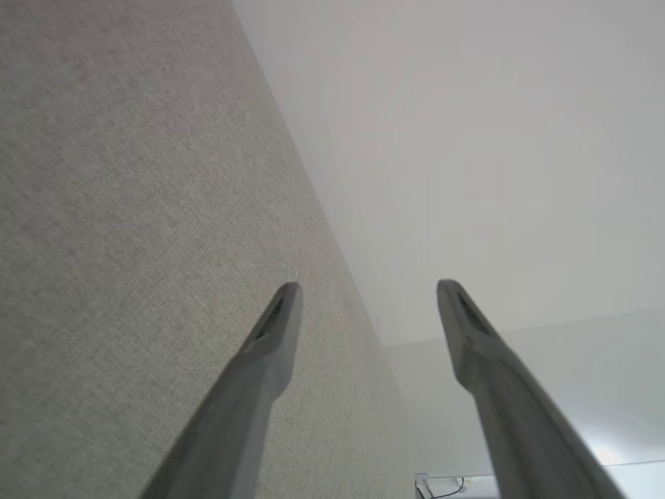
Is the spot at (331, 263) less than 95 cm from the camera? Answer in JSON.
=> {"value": true}
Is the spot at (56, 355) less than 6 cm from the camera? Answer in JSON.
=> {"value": false}
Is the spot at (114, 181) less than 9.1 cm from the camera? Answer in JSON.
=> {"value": false}
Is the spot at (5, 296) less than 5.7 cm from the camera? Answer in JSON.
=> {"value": false}
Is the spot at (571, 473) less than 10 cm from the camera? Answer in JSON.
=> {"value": true}
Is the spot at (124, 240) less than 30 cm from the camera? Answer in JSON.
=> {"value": true}
